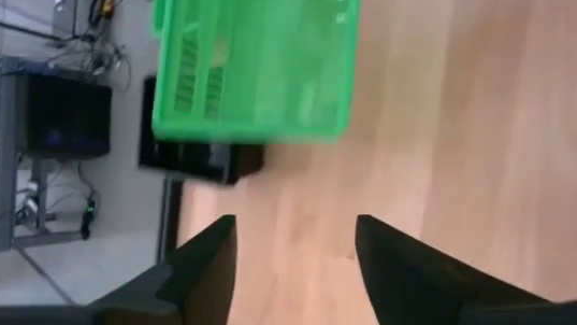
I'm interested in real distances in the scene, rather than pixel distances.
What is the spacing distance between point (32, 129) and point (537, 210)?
88.71 inches

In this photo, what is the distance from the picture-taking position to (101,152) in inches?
83.53

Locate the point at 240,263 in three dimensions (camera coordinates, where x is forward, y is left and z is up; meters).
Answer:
(0.383, 0.054, -0.112)

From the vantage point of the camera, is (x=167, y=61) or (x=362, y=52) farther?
(x=362, y=52)

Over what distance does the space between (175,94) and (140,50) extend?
2042 mm

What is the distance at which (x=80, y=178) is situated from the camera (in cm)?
237.8

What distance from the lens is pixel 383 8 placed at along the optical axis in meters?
0.29

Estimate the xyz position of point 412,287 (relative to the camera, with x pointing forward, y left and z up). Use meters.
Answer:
(0.076, -0.027, -0.027)

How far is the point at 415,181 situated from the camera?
275 millimetres

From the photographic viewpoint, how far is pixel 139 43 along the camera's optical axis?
1.99 metres

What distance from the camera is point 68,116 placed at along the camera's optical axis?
1.97m

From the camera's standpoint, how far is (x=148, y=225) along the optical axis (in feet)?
6.13

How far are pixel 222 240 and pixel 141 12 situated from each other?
7.446 ft

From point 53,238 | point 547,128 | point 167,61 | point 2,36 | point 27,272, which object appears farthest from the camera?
point 27,272

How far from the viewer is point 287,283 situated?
13.52 inches

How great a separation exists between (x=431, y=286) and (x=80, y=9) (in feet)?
9.96

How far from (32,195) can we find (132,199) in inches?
34.97

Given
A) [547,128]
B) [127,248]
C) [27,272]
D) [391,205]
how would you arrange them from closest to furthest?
1. [547,128]
2. [391,205]
3. [127,248]
4. [27,272]

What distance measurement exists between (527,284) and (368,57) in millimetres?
203

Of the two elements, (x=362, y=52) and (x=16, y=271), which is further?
(x=16, y=271)

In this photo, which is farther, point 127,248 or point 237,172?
point 127,248

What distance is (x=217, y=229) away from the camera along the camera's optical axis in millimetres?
89

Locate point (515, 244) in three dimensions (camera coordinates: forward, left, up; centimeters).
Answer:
(23.5, -15.0, -5.5)
